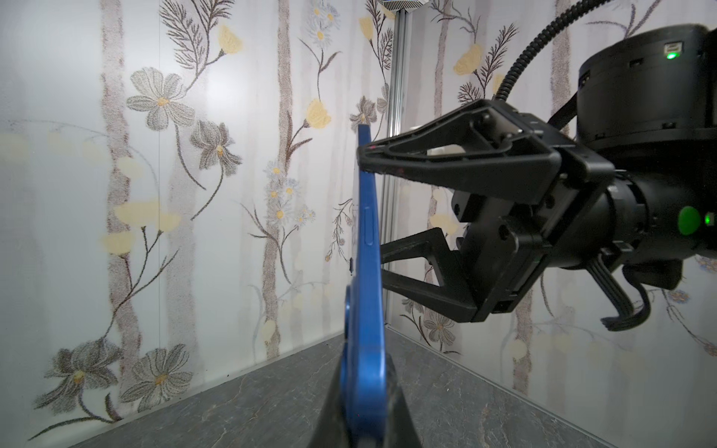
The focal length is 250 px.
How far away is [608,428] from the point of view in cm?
48.9

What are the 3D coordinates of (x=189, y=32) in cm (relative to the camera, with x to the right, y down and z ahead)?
(-33.1, -32.9, 46.5)

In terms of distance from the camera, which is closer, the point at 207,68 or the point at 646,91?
the point at 646,91

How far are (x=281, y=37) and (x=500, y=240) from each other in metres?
0.665

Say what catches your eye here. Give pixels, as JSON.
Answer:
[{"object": "phone", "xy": [366, 232]}]

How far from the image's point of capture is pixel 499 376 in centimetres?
62.8

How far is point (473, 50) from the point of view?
26.07 inches

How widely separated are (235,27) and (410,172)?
613mm

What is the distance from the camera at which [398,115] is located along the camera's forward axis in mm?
831

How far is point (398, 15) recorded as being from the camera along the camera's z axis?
811 mm

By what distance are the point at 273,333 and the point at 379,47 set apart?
0.841 meters

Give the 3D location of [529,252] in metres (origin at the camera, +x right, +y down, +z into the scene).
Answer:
(0.081, 0.015, 0.124)

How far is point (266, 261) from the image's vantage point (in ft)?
1.987

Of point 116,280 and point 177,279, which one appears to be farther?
point 177,279

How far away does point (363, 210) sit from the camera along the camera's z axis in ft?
0.316

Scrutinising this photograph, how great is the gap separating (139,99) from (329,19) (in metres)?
0.485

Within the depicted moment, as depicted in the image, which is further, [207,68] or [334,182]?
[334,182]

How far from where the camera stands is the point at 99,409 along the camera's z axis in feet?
1.359
